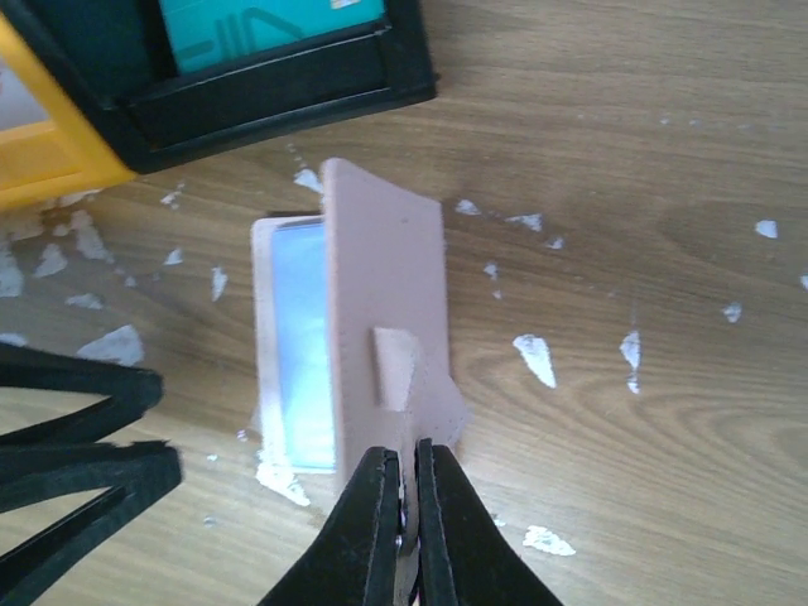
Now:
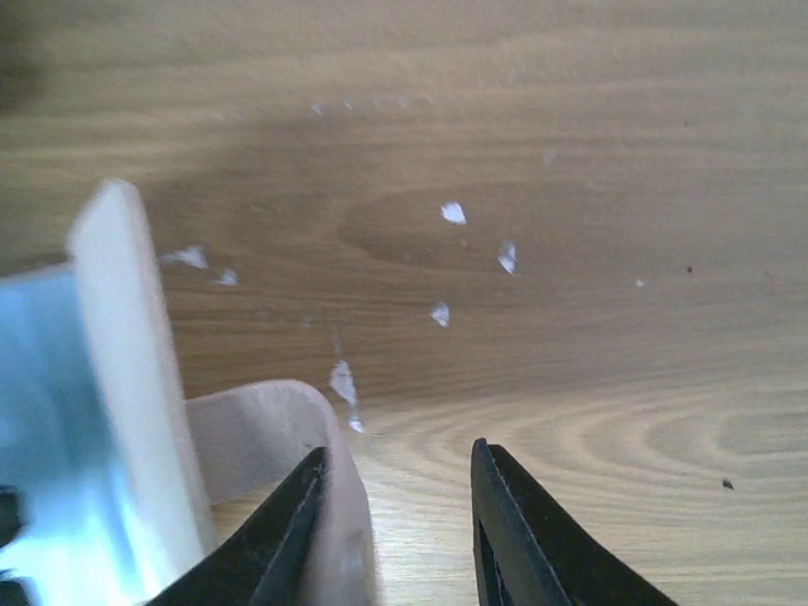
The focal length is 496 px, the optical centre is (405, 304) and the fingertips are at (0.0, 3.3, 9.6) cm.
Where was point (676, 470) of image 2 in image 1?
out of view
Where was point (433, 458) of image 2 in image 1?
[693, 432]
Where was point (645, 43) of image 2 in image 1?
out of view
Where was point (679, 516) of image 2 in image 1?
out of view
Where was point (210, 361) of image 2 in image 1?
[526, 306]
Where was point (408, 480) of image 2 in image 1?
[666, 443]
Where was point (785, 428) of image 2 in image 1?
out of view
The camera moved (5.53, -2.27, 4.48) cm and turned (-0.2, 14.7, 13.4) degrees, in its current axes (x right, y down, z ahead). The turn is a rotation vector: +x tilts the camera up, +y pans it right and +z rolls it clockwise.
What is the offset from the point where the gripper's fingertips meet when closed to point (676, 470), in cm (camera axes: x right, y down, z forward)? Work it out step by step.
In image 1: out of view, so can't triangulate
Estimated depth ≈ 15.8 cm
Right of the camera = (x - centre x) * depth / focal length = (676 - 405) * 15.8 / 496 = 8.6 cm
Down from the camera = (y - centre y) * depth / focal length = (470 - 304) * 15.8 / 496 = 5.3 cm
From the fingertips = (right, down, depth) - fingertips = (8.6, 5.3, 15.8) - (0.0, 3.3, 9.6) = (8.6, 2.0, 6.2) cm
If I closed now, would that point be between the fingertips? no
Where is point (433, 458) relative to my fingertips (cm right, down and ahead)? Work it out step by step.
In image 1: (693, 432)
Lens distortion: small
Corrected for the turn = (693, 432) rotated by (0.2, -14.7, -13.4) degrees = (561, 368)
Shift in x = 561 - 433 = 128 px
Pixels from centre = 561 - 405 = 156 px
Depth = (focal length * move right - pixels from centre * move ahead) / shift = (496 * 5.53 - 156 * 4.48) / 128 = (2742.88 - 698.88) / 128 = 2044 / 128 = 16.0 cm
Right of the camera = (x - centre x) * depth / focal length = (433 - 405) * 16.0 / 496 = 0.9 cm
Down from the camera = (y - centre y) * depth / focal length = (458 - 304) * 16.0 / 496 = 5.0 cm
From the fingertips = (right, down, depth) - fingertips = (0.9, 5.0, 16.0) - (0.0, 3.3, 9.6) = (0.9, 1.7, 6.4) cm
If I closed now, would that point be between the fingertips? no
